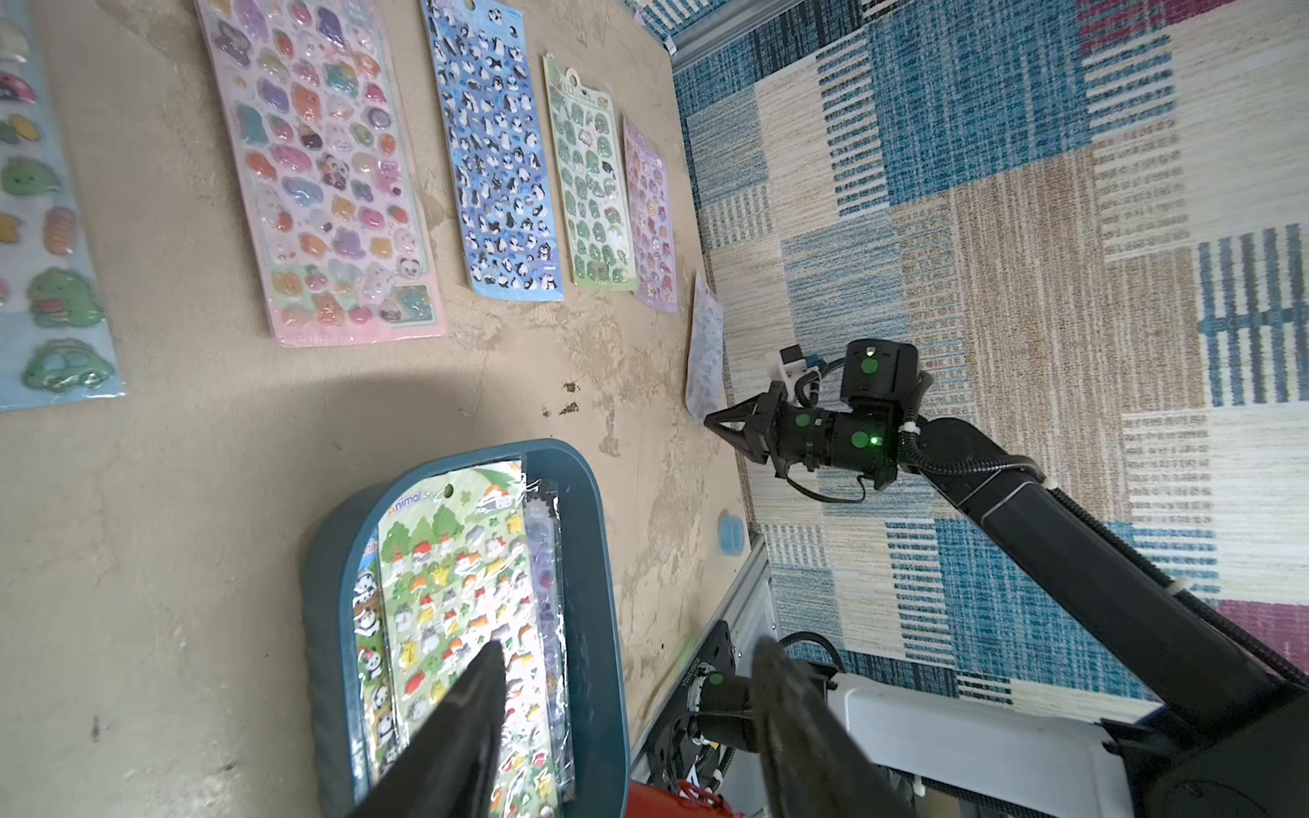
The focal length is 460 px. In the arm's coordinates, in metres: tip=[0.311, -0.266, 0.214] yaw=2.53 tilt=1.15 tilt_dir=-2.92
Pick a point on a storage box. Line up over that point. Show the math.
Storage box: at (596, 566)
Where the gripper would land: (260, 594)
Offset right in the picture ≈ 0.162 m
Offset up in the picture ≈ 0.004 m
Picture right, in the arm's axes = (cos(yaw), sin(yaw)) = (cos(2.53), sin(2.53)) = (-0.819, 0.574)
Picture up, in the arm's axes = (-sin(yaw), cos(yaw)) = (-0.574, -0.819)
Move = offset right · picture right + offset up · picture up = 0.162 · (-0.819, 0.574) + 0.004 · (-0.574, -0.819) = (-0.135, 0.090) m
Goal = tip + move = (0.311, -0.266) + (-0.135, 0.090) = (0.176, -0.176) m
Length of the move = √((-0.135)² + 0.090²) = 0.162 m
Already lined up (within 0.02 m)? 0.162 ≥ 0.02, so no
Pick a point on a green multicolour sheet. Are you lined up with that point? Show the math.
Green multicolour sheet: at (459, 588)
Where the gripper would land: (260, 594)
Offset right in the picture ≈ 0.090 m
Offset up in the picture ≈ -0.004 m
Picture right, in the arm's axes = (cos(yaw), sin(yaw)) = (cos(2.53), sin(2.53)) = (-0.819, 0.574)
Picture up, in the arm's axes = (-sin(yaw), cos(yaw)) = (-0.574, -0.819)
Move = offset right · picture right + offset up · picture up = 0.090 · (-0.819, 0.574) + (-0.004) · (-0.574, -0.819) = (-0.071, 0.055) m
Goal = tip + move = (0.311, -0.266) + (-0.071, 0.055) = (0.240, -0.211) m
Length of the move = √((-0.071)² + 0.055²) = 0.090 m
Lined up (within 0.02 m)? 0.090 ≥ 0.02, so no
